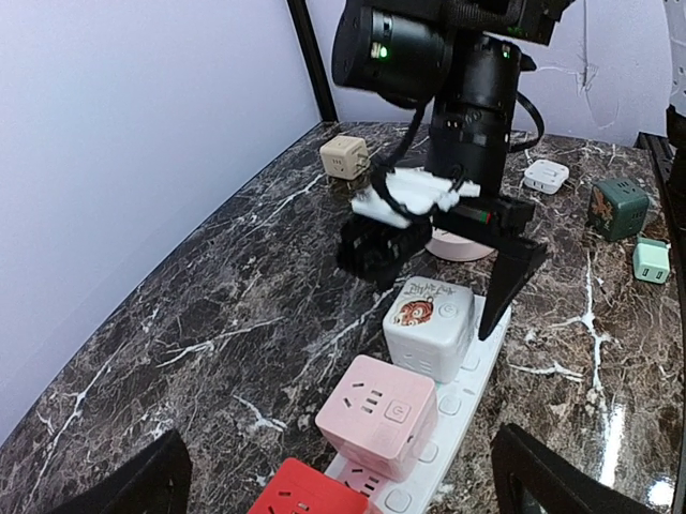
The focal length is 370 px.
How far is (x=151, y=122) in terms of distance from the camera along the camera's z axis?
1.734 feet

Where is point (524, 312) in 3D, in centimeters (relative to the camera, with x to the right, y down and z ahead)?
(19.0, 5.4, 33.2)

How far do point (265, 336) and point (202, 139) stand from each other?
414 mm

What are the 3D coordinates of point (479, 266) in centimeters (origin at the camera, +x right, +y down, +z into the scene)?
(16.2, 0.8, 39.1)

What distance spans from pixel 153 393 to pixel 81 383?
141 mm

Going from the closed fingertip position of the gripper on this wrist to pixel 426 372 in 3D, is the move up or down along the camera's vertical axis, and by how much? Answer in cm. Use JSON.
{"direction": "down", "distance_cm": 3.3}

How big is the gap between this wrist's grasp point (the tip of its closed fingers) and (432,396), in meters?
0.138

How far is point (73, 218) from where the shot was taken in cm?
45.1

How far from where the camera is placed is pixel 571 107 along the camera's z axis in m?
0.574

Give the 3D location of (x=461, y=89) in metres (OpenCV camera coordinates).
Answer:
(0.079, -0.105, 0.203)

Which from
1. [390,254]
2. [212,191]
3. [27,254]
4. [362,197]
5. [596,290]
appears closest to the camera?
[390,254]

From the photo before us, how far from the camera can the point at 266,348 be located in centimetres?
38.1

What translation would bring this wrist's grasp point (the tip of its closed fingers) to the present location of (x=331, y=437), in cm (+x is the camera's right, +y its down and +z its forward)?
(-0.4, 6.0, 12.4)

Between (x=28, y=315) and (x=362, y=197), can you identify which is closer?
(x=362, y=197)

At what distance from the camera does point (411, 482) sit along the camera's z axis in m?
0.220

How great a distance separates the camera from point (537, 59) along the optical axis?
0.551 m

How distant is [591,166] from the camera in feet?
1.556

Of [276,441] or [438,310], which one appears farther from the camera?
[276,441]

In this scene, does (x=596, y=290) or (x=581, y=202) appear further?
(x=581, y=202)

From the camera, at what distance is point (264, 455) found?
290 millimetres

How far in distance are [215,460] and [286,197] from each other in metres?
0.428

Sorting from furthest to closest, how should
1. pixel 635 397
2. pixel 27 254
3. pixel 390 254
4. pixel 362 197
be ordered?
pixel 27 254 > pixel 635 397 > pixel 362 197 > pixel 390 254

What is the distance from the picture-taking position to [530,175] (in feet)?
1.541

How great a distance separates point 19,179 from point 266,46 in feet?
1.820

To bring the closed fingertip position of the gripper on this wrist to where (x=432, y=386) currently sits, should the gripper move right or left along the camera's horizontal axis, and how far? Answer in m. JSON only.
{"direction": "right", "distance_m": 0.058}

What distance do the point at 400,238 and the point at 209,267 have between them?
1.308 feet

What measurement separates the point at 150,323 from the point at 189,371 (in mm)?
120
